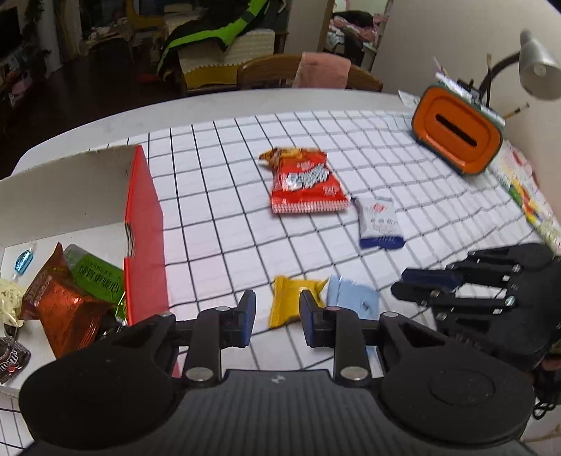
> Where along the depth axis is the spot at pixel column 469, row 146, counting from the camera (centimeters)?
41 centimeters
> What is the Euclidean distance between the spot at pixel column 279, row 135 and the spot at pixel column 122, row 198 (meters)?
0.27 meters
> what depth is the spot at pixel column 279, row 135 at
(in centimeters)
43 centimeters
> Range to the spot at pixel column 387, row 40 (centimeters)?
90 centimeters
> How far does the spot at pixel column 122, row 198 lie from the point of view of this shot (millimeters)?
256 millimeters
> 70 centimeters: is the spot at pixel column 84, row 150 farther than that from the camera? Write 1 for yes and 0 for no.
0
